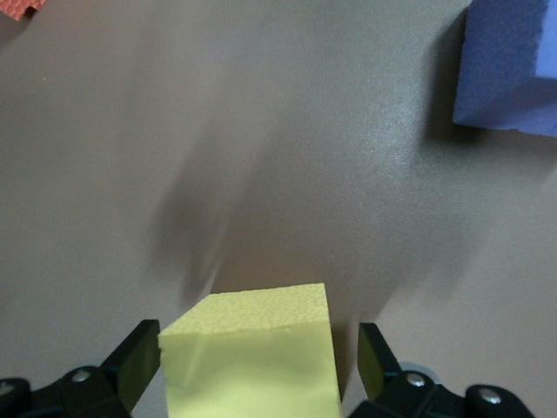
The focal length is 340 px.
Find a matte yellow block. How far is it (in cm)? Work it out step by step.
Pixel: (248, 354)
Opposite edges: (163, 367), (332, 350)
Size in the image = sqrt((332 - 163)**2 + (367 - 350)**2) = 170 px
Actual size ~ 5.8 cm
Depth = focal length * actual size / size in the image = 340 * 5.8 / 170 = 11.6 cm
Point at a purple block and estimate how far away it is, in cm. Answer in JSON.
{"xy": [507, 78], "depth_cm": 11.9}
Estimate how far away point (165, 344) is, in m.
0.115
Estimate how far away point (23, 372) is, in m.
0.185
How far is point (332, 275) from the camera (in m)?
0.170
